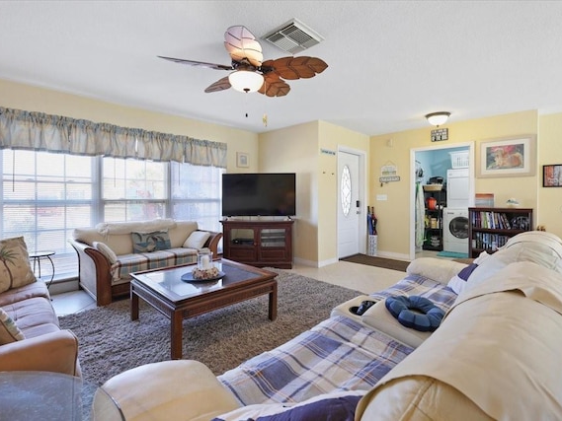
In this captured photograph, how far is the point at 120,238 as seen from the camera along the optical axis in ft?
12.3

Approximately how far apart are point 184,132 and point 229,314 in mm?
3109

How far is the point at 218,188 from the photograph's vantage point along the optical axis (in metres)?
5.17

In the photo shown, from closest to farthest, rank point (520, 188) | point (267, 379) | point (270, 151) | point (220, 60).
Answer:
point (267, 379), point (220, 60), point (520, 188), point (270, 151)

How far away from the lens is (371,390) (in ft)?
1.49

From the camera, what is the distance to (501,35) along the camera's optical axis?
82.6 inches

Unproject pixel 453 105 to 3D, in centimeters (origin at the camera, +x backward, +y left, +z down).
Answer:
(-368, -237, -143)

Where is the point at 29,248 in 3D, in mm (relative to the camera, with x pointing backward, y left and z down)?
(-3446, 2976, 456)

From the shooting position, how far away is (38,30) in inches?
88.8

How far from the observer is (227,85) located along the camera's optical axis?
2.48m

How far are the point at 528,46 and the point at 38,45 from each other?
13.7 feet

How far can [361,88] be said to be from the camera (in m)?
3.19

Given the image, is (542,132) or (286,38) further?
(542,132)

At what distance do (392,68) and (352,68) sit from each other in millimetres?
399

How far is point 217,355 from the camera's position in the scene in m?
2.04

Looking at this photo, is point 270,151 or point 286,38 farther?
point 270,151

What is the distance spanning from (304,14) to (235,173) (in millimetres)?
3535

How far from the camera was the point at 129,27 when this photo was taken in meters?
2.17

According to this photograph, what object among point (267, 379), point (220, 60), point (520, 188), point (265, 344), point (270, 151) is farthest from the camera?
point (270, 151)

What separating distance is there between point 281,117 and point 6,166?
3477 mm

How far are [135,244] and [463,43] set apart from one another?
13.7 feet

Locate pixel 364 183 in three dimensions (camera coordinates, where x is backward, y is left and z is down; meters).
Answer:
(-5.51, -1.70, -0.54)

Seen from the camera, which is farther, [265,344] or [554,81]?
[554,81]
